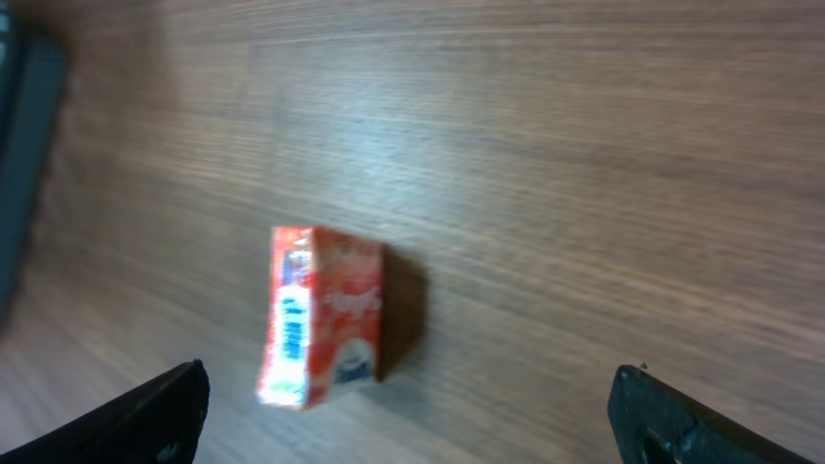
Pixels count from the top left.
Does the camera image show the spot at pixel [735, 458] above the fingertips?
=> No.
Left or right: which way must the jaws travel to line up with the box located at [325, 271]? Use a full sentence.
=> For alignment with the box located at [325, 271], the direction of travel is left.
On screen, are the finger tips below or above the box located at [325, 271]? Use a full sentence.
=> In the camera image, the finger tips are below the box located at [325, 271].
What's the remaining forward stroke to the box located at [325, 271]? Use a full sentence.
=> Looking down the gripper's axis, the fingertips are behind the box located at [325, 271] by 7.6 centimetres.
